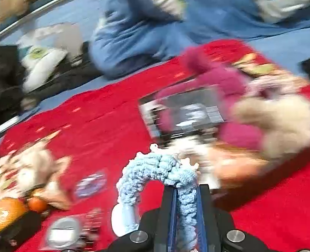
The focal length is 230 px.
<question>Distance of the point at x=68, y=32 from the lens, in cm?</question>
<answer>125.5 cm</answer>
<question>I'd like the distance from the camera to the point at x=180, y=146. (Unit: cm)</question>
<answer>23.8 cm</answer>
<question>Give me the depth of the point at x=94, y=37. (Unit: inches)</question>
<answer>35.9 in</answer>
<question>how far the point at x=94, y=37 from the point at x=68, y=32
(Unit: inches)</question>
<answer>18.7 in</answer>
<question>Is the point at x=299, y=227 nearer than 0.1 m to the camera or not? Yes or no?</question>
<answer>no</answer>
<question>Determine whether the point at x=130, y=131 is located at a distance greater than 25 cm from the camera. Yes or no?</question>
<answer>yes</answer>
